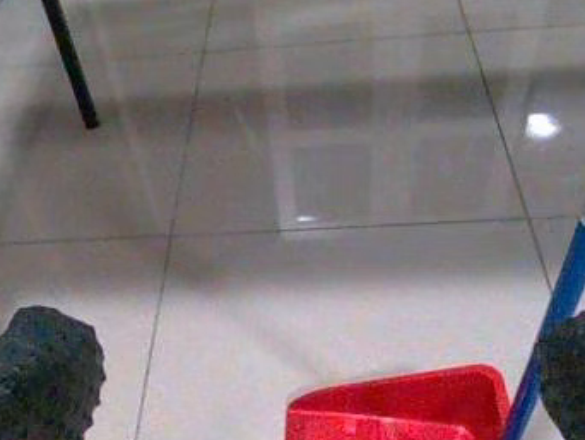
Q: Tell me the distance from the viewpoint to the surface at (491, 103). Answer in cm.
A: I'd say 126.2 centimeters.
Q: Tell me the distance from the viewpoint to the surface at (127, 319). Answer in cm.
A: I'd say 100.1 centimeters.
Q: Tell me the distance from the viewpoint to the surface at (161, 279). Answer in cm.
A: I'd say 104.8 centimeters.
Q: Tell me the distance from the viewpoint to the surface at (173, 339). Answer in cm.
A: I'd say 96.8 centimeters.
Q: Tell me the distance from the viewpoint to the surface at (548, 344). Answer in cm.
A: I'd say 10.2 centimeters.
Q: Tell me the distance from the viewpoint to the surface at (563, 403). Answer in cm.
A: I'd say 9.7 centimeters.
